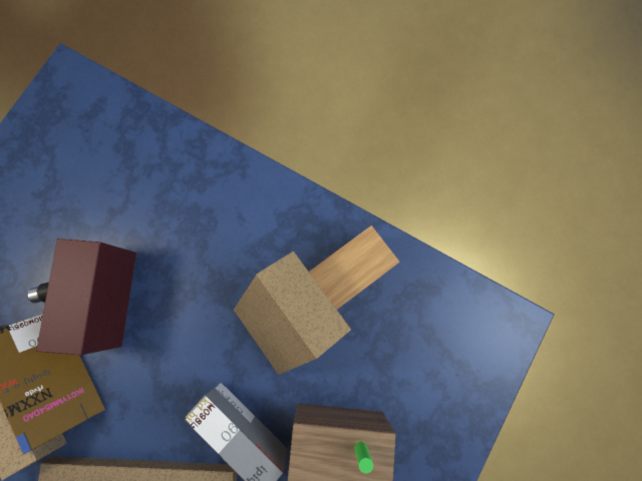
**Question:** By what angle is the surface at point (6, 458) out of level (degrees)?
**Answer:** ~0°.

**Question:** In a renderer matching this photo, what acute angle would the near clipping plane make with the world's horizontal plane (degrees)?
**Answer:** ~9°.

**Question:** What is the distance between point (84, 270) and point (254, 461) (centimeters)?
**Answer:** ~23.2 centimeters.

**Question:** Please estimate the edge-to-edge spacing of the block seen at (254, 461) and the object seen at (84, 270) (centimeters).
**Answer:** ~10.6 centimeters.

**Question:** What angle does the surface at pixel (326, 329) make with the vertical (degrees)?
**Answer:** ~64°.

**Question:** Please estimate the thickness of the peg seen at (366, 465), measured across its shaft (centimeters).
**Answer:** ~1.1 centimeters.

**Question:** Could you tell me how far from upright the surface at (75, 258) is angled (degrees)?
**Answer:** ~90°.

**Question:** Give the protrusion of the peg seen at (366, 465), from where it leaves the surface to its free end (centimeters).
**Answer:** ~3.8 centimeters.

